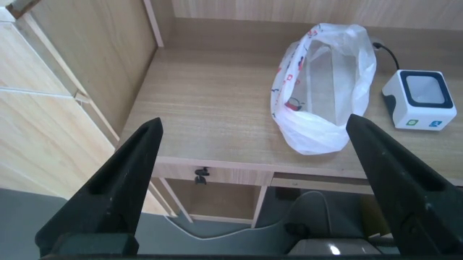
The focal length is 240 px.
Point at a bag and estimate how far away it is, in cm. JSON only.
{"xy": [327, 68], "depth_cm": 59.5}
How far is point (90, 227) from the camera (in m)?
0.07
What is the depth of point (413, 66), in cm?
61.5
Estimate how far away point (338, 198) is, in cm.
115.3
